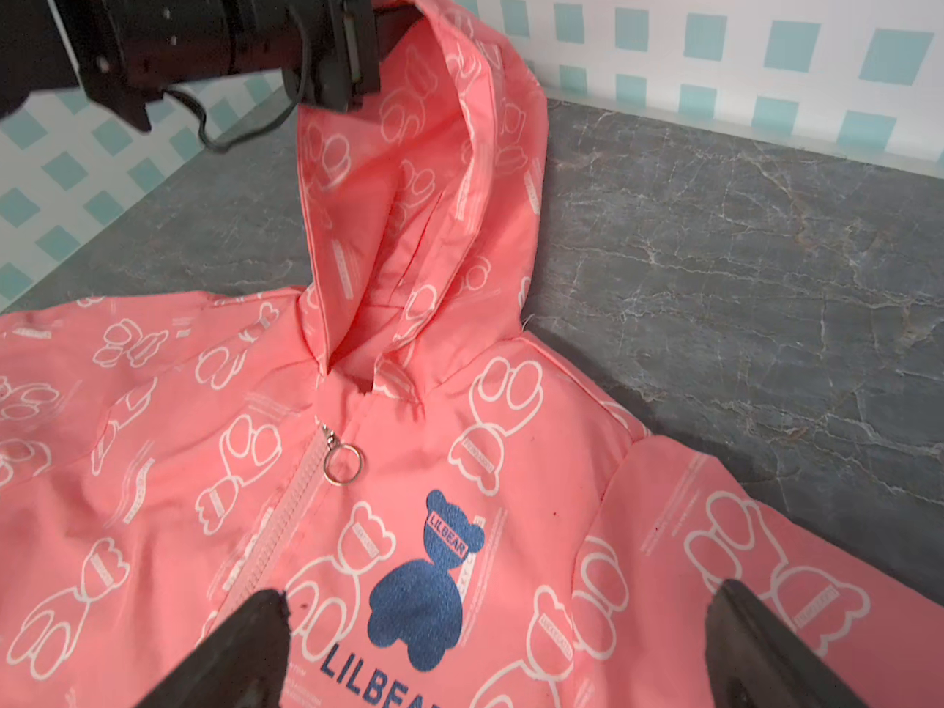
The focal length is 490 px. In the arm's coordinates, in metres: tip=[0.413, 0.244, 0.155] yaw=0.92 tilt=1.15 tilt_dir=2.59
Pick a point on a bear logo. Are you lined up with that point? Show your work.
Bear logo: at (422, 593)
Spot straight below the gripper: (567, 705)
Error right in the image ≈ -0.066 m
Error up in the image ≈ 0.043 m
Image right, in the arm's axes = (cos(yaw), sin(yaw)) = (cos(0.92), sin(0.92)) = (0.606, 0.796)
Image up, in the arm's axes = (-sin(yaw), cos(yaw)) = (-0.796, 0.606)
Move = error right * image right + error up * image up = -0.066 * (0.606, 0.796) + 0.043 * (-0.796, 0.606) = (-0.074, -0.026) m
Goal = tip + move = (0.413, 0.244) + (-0.074, -0.026) = (0.339, 0.218) m
Length of the move = sqrt((-0.074)^2 + (-0.026)^2) = 0.078 m
Lined up (within 0.02 m)? 0.078 >= 0.02, so no
